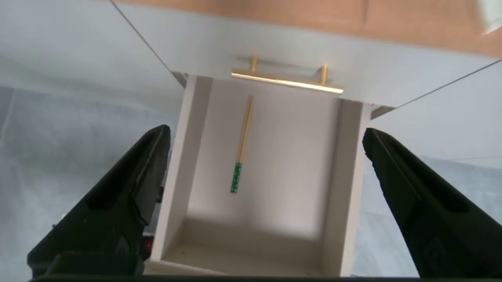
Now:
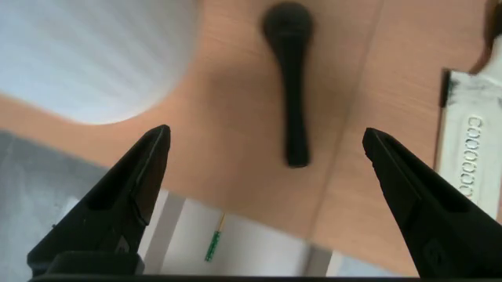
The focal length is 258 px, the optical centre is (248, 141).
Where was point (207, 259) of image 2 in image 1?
[233, 191]
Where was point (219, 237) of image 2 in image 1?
[241, 168]
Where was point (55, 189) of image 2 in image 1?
[57, 177]
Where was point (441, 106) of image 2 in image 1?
out of view
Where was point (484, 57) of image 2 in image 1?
out of view
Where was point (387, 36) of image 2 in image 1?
out of view
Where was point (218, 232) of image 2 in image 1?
[239, 163]
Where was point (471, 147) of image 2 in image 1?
out of view
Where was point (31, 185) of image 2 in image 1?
[31, 176]
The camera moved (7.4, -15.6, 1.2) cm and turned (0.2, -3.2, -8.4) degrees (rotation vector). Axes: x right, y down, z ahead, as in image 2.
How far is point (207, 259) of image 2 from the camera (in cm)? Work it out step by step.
Match in image 1: (233, 191)
Lens distortion: small
Corrected for the turn = (233, 191) rotated by (-0.2, 3.2, 8.4) degrees = (240, 190)
Shift in y = 190 - 259 = -69 px
Pixels from centre = 190 - 141 = 49 px
Depth = (focal length * move down - pixels from centre * move ahead) / shift = (258 * (-15.6) - 49 * 1.2) / (-69) = (-4024.8 - 58.8) / (-69) = -4083.6 / (-69) = 59.2 cm
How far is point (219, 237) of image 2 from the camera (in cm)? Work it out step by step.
Match in image 1: (241, 168)
Lens distortion: small
Corrected for the turn = (241, 168) rotated by (-0.2, 3.2, 8.4) degrees = (251, 169)
Shift in y = 169 - 237 = -68 px
Pixels from centre = 169 - 141 = 28 px
Depth = (focal length * move down - pixels from centre * move ahead) / shift = (258 * (-15.6) - 28 * 1.2) / (-68) = (-4024.8 - 33.6) / (-68) = -4058.4 / (-68) = 59.7 cm
